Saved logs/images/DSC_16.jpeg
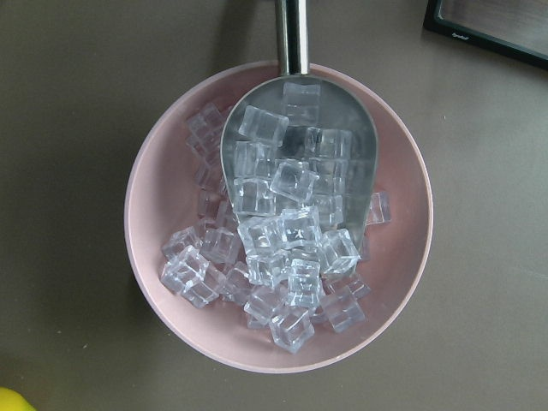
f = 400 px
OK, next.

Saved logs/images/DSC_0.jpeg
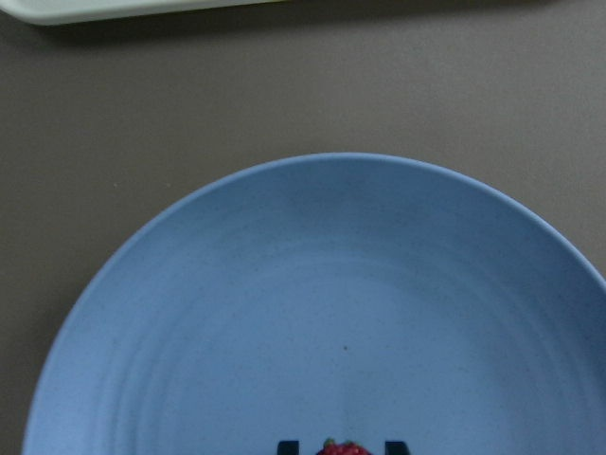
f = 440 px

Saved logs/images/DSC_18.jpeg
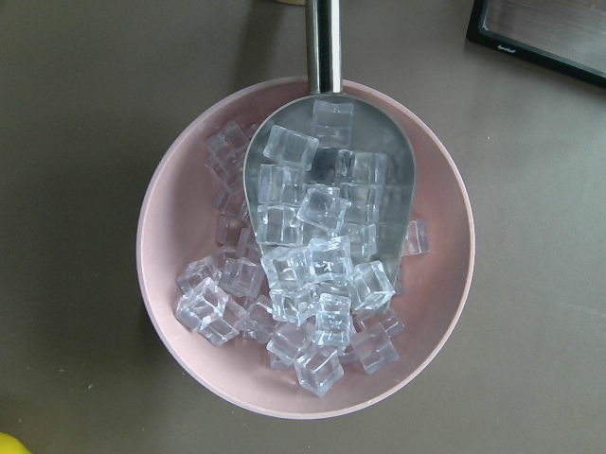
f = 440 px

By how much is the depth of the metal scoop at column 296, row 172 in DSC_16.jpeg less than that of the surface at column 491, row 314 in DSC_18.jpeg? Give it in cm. 12.4 cm
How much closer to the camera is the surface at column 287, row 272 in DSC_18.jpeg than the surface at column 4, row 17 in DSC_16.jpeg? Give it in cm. 4.7 cm
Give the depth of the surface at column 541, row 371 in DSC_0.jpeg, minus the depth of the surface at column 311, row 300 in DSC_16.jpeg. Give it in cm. -10.0 cm
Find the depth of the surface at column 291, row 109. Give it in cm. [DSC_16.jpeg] 25.4 cm
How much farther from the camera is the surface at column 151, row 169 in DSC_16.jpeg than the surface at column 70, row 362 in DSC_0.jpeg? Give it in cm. 10.2 cm
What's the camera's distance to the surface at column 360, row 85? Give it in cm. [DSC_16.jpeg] 25.7 cm
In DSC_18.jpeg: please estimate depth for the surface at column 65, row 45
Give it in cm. 31.7 cm
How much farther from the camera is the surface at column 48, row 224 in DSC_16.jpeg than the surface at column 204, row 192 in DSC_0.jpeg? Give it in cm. 16.4 cm
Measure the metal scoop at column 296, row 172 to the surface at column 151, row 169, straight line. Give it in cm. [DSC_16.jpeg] 9.3 cm
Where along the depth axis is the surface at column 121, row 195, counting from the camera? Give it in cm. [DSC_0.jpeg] 19.3 cm
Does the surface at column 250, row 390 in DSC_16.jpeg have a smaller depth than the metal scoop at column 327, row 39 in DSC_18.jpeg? nope
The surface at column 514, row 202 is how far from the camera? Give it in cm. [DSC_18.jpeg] 38.3 cm
